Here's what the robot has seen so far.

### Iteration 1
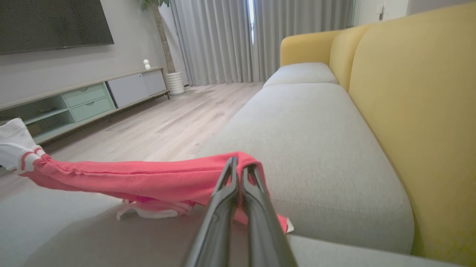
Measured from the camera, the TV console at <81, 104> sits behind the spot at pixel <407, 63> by 131 centimetres.
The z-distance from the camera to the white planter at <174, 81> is 305 centimetres.
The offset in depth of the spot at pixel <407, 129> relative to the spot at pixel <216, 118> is -142 centimetres.

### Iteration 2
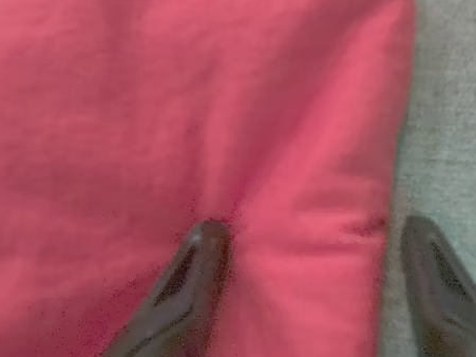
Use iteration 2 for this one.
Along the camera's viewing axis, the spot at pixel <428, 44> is 11 centimetres out.
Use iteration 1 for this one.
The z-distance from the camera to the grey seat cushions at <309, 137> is 54 centimetres.
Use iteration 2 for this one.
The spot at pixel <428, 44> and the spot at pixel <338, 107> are 3 centimetres apart.
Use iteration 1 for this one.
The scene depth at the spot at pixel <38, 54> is 161 centimetres.
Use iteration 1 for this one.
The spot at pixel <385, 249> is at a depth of 33 centimetres.
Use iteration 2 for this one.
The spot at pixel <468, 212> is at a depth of 9 centimetres.
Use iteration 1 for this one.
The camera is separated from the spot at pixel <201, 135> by 153 centimetres.
